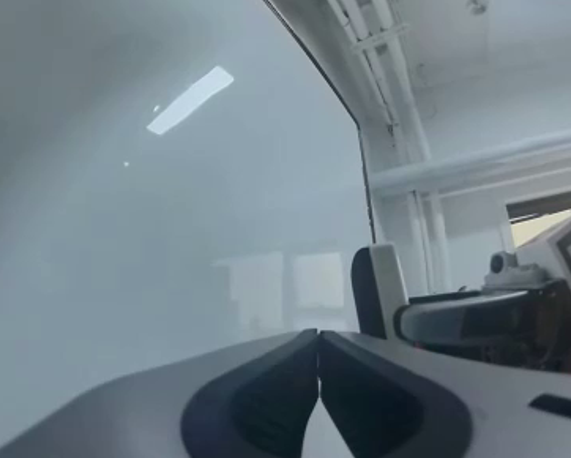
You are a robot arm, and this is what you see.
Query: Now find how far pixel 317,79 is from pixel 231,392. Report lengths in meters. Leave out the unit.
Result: 0.566
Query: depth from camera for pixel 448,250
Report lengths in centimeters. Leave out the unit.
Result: 190.8
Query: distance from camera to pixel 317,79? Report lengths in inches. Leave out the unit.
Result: 18.6
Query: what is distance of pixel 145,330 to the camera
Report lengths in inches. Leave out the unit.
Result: 5.6
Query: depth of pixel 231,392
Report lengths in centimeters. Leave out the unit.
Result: 6.5
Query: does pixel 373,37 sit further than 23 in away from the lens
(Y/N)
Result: Y
